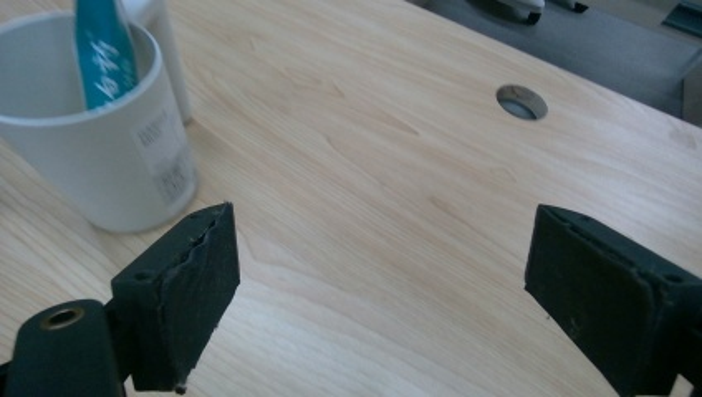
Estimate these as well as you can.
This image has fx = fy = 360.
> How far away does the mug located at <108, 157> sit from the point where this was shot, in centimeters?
~16 centimeters
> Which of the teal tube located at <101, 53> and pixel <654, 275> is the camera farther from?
The teal tube located at <101, 53>
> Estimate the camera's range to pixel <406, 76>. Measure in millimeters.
~335 millimeters
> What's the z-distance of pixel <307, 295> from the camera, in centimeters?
~21 centimeters
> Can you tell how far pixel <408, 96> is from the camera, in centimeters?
~32 centimeters
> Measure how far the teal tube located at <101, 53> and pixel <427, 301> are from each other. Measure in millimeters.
~208 millimeters
